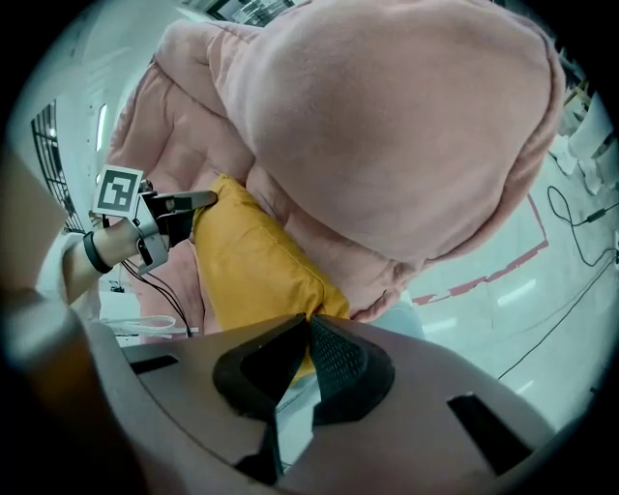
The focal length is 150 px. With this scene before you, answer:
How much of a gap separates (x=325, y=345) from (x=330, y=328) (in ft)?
0.053

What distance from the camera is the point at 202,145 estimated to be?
0.923ft

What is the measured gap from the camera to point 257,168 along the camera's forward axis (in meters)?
0.294

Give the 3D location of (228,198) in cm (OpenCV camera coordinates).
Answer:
(-13.5, -7.7, 21.9)

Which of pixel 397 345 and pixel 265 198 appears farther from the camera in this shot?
pixel 265 198

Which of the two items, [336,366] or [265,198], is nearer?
[336,366]

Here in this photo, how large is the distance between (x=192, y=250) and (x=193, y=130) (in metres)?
0.343

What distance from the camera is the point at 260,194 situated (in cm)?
27.5

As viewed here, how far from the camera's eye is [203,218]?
0.231 meters

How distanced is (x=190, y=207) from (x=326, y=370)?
27.8cm

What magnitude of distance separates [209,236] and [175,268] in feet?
0.774

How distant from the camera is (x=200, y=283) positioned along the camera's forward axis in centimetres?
32.9

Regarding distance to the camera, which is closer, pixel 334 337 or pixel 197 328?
pixel 334 337

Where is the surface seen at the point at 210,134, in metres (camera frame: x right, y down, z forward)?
(-0.246, -0.272, 0.267)

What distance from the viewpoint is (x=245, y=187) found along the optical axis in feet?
1.140

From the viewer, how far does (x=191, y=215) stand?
21.4 cm

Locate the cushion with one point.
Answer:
(247, 255)

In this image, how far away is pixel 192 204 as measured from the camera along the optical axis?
19.6 centimetres
